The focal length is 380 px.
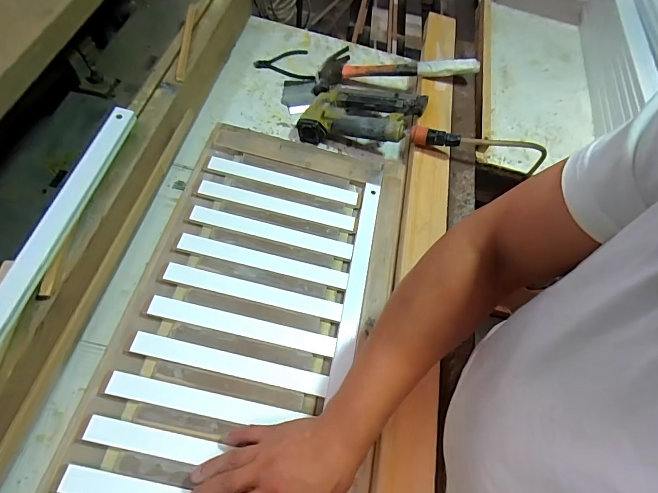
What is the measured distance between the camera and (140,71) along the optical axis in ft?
2.057

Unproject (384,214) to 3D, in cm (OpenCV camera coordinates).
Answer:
(8.3, -4.7, 57.2)

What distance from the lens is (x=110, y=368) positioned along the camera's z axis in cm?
43.3

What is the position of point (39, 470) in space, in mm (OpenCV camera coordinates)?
(-299, 231, 395)

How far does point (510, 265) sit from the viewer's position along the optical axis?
32.5 centimetres

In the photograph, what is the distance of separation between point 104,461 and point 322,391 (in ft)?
0.763

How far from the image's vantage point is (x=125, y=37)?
627 millimetres

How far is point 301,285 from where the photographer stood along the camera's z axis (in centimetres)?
50.7

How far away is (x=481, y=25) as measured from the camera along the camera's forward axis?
981 mm

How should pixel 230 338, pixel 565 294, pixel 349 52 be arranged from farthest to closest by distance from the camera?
pixel 349 52, pixel 230 338, pixel 565 294

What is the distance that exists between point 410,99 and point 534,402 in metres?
0.539

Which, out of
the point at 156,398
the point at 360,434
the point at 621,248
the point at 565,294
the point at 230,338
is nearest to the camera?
the point at 621,248

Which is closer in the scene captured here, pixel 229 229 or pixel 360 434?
pixel 360 434

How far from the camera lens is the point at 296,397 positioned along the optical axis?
44.3 cm

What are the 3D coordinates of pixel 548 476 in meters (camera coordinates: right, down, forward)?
(0.133, 0.140, 0.233)

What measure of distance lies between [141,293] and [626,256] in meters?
0.489

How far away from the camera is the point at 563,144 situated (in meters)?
0.780

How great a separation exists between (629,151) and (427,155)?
0.402 metres

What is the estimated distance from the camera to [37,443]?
0.408m

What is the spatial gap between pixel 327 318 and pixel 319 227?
0.134m

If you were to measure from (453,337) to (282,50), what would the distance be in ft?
2.221

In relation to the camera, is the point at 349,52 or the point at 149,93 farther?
the point at 349,52

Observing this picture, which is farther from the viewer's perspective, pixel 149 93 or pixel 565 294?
pixel 149 93
